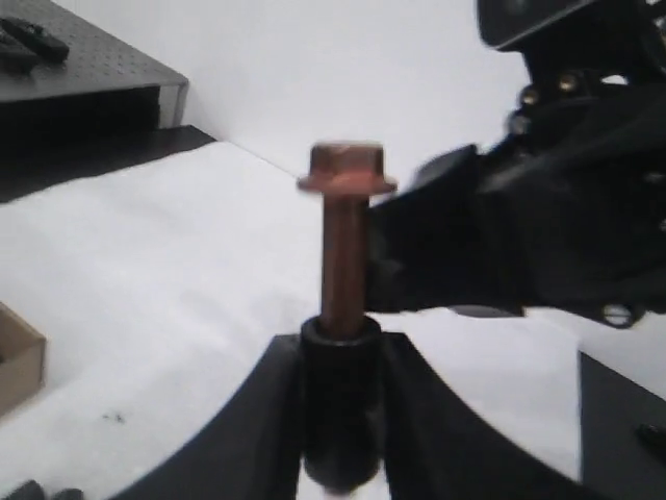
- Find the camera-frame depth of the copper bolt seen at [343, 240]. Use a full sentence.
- The depth of the copper bolt seen at [343, 240] is 10.4 cm.
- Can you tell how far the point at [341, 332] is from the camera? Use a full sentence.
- The point at [341, 332] is at a depth of 10.7 cm.
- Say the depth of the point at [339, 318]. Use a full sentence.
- The distance between the lens and the point at [339, 318] is 10.7 cm.
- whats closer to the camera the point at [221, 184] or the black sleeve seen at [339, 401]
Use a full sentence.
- Comparing the point at [221, 184] and the black sleeve seen at [339, 401], the smaller distance from the camera belongs to the black sleeve seen at [339, 401].
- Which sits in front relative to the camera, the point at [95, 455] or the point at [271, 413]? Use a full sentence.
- Looking at the point at [95, 455] and the point at [271, 413], the camera sits closer to the point at [271, 413].
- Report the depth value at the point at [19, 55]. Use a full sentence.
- The distance from the camera to the point at [19, 55] comes out to 69.5 cm.
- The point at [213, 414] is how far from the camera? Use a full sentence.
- Along the camera's viewing axis, the point at [213, 414] is 41.6 cm out.
